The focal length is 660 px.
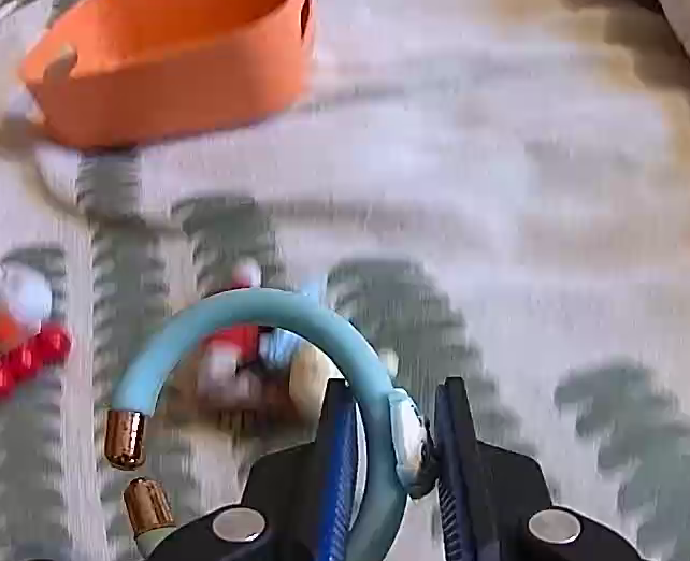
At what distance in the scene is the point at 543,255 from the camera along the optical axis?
0.309 metres

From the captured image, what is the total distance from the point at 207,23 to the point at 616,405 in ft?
1.357

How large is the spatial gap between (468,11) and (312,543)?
1.576ft

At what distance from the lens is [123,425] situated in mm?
125

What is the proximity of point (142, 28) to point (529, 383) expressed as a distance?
1.356 feet

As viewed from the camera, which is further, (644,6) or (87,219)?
(644,6)

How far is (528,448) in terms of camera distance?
23.2cm

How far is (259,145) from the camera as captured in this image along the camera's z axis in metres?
0.396

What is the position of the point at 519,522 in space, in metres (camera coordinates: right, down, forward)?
(0.022, 0.031, 0.079)

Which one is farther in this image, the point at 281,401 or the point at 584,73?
the point at 584,73

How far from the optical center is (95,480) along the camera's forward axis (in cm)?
26.7

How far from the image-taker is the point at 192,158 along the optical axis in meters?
0.403

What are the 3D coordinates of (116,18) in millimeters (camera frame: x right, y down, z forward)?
(-186, -206, 483)

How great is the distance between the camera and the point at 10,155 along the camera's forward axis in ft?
1.436

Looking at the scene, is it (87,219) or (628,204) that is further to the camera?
(87,219)

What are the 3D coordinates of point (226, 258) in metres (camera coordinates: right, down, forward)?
(-0.061, -0.011, 0.340)

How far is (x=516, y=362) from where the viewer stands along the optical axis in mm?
260

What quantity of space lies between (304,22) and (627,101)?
8.44 inches

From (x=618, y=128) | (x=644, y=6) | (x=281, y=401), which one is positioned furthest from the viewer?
(x=644, y=6)

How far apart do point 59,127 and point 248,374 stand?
0.261m

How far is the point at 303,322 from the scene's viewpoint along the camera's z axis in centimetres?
12.7

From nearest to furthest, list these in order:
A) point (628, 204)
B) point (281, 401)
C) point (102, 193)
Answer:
point (281, 401)
point (628, 204)
point (102, 193)

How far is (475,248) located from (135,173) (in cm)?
21.5
